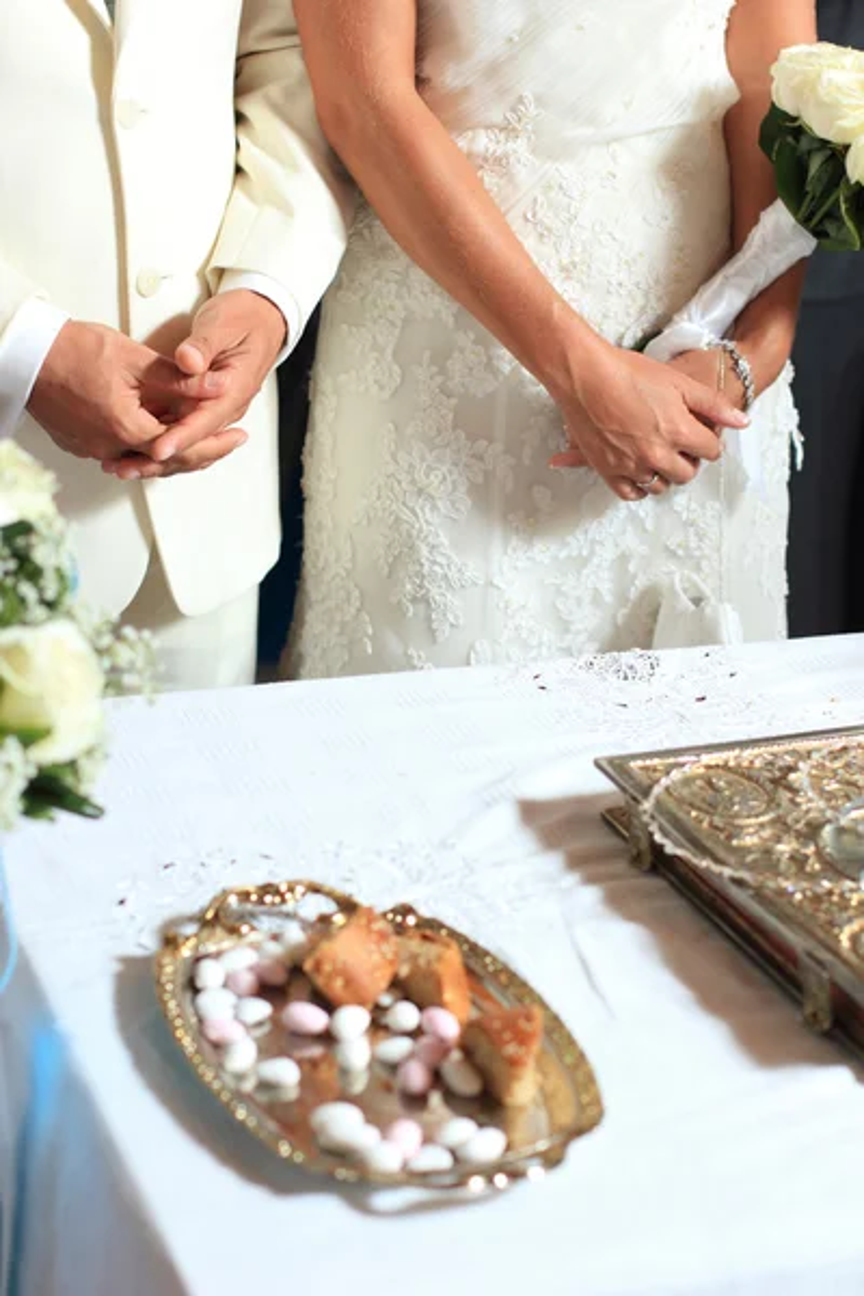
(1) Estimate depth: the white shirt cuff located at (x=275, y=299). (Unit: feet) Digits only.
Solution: 6.6
